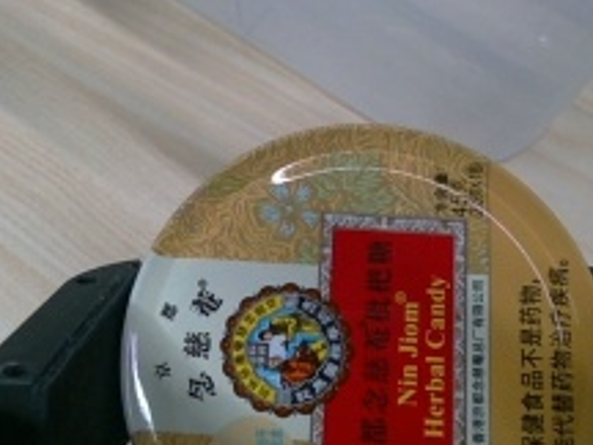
Q: distance between the round gold candy tin at (x=361, y=363) and the spot at (x=308, y=4)?
(a) 150 mm
(b) 296 mm
(c) 584 mm
(d) 76 mm
a

Distance of the round gold candy tin at (x=361, y=363) from the lens?
(a) 44 mm
(b) 15 mm
(c) 26 mm
(d) 77 mm
d

Let me check the distance from the spot at (x=588, y=64) to the spot at (x=308, y=278).
(a) 45 mm
(b) 104 mm
(c) 158 mm
(d) 68 mm
c

What is the depth value of the spot at (x=119, y=67)?
(a) 126 mm
(b) 85 mm
(c) 188 mm
c

From where the camera sits, does the spot at (x=308, y=4) lie nearer than the spot at (x=308, y=278)?
(a) No
(b) Yes
a

